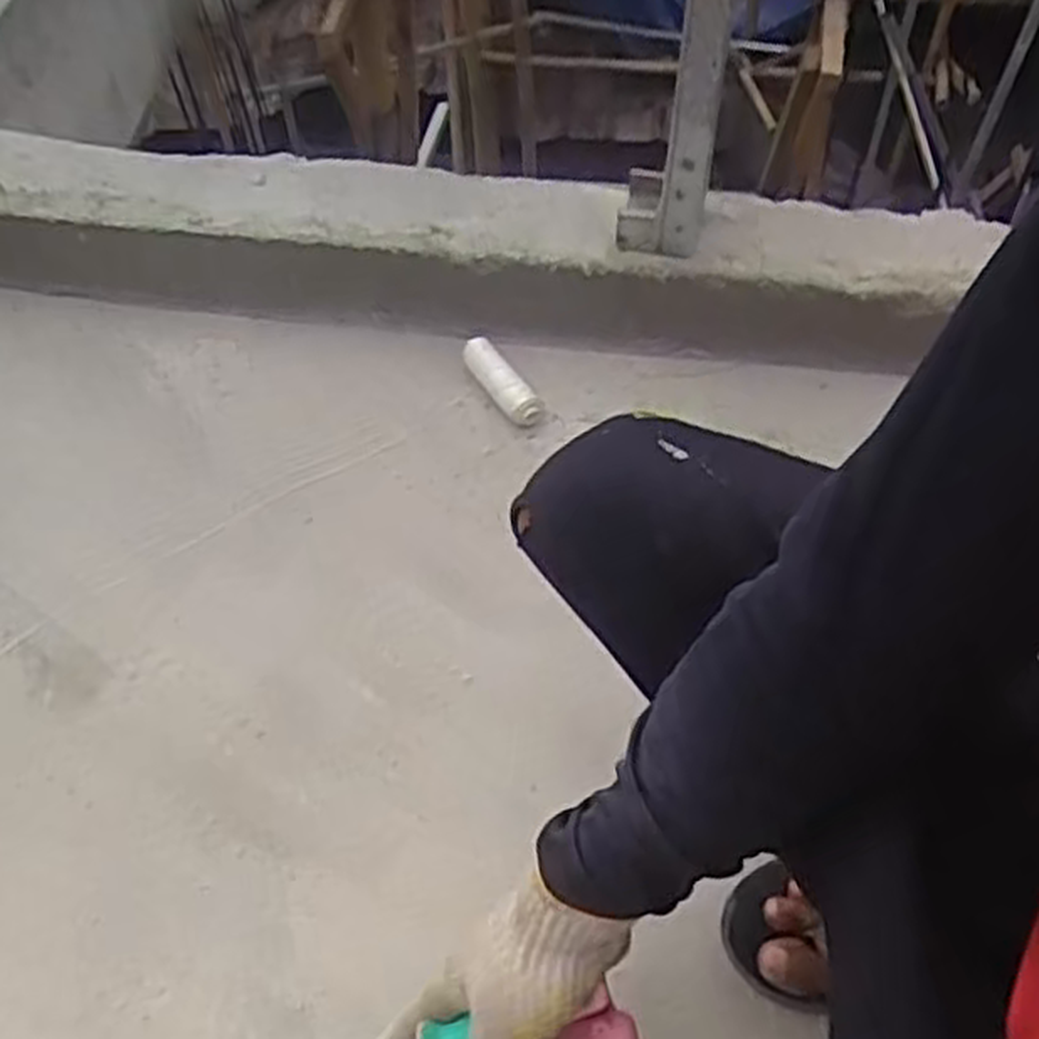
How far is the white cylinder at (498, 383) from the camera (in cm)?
93.5
